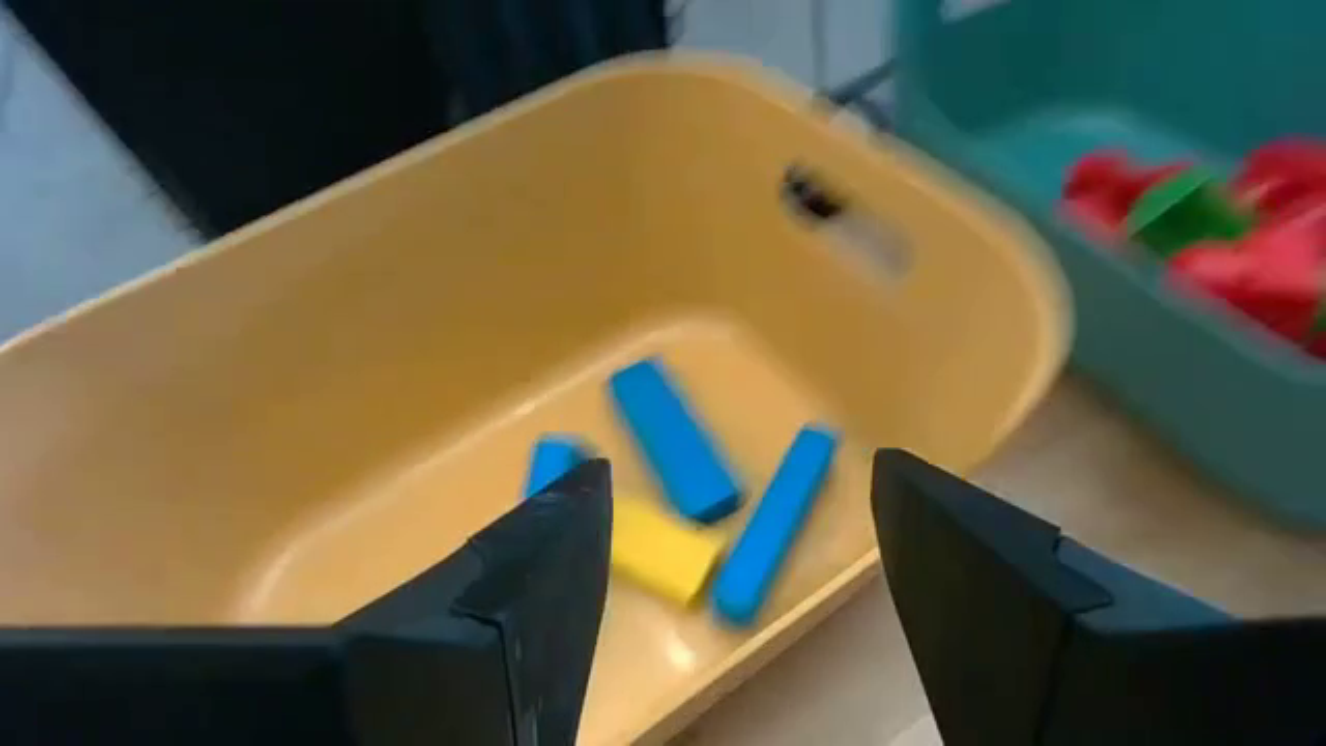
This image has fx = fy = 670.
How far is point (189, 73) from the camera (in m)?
1.050
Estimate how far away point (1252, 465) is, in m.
0.221
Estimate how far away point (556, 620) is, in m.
0.075
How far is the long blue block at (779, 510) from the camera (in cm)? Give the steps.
True size: about 7.6 cm
Endpoints: (725, 617), (821, 429)
Size in the image = sqrt((821 - 725)^2 + (617 - 429)^2) = 211 px
Depth = focal length * true size / size in the image = 670 * 7.6 / 211 = 24.1 cm
